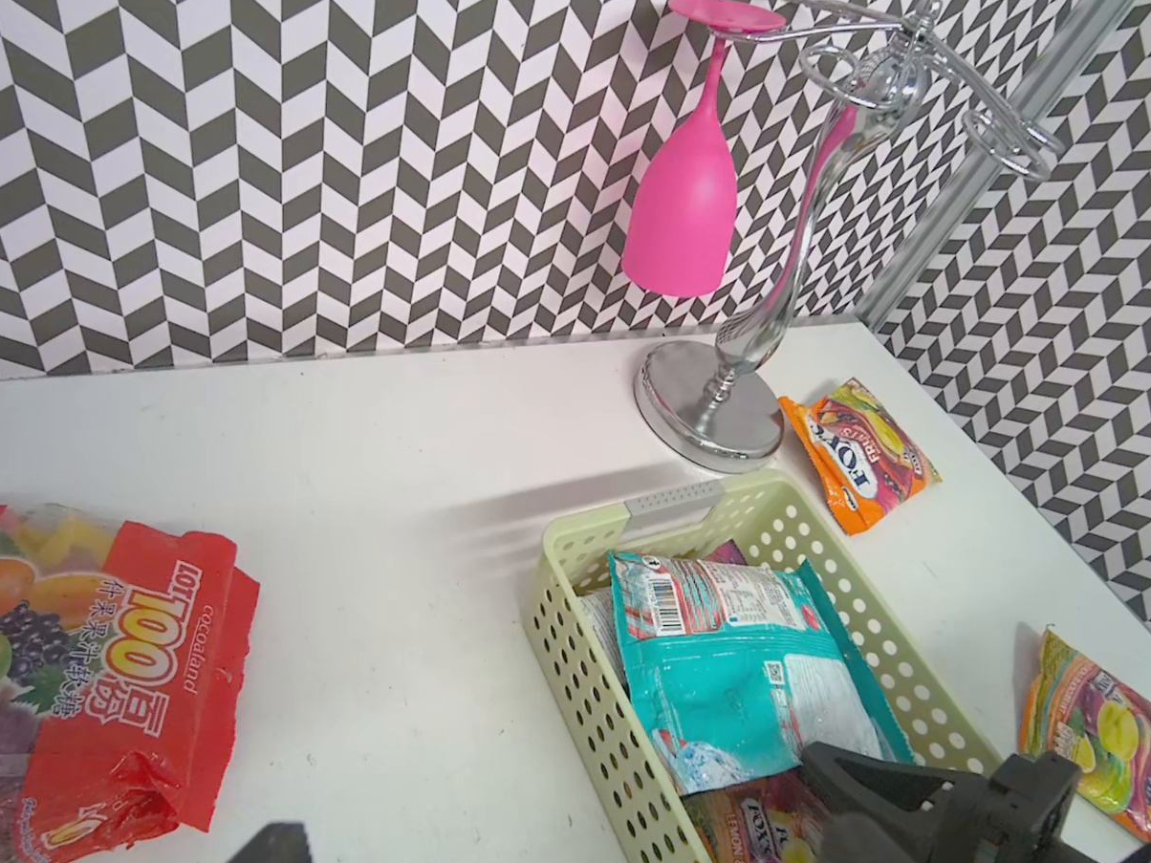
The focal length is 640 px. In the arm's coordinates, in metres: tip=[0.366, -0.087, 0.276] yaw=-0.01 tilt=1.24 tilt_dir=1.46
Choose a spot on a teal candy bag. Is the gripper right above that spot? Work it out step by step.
Teal candy bag: pixel (733, 680)
Where the gripper would land: below the picture
Offset right in the picture: about 0.181 m
Offset up in the picture: about 0.140 m
Picture right, in the arm's axes = (cos(yaw), sin(yaw)) = (cos(-0.01), sin(-0.01)) = (1.000, -0.010)
Picture up, in the arm's axes = (-sin(yaw), cos(yaw)) = (0.010, 1.000)
Move = offset right * picture right + offset up * picture up = 0.181 * (1.000, -0.010) + 0.140 * (0.010, 1.000) = (0.182, 0.138) m
New position = tip + move = (0.366, -0.087) + (0.182, 0.138) = (0.548, 0.051) m
Distance to move = sqrt(0.182^2 + 0.138^2) = 0.228 m
Lined up (within 0.02 m)? 0.228 >= 0.02, so no
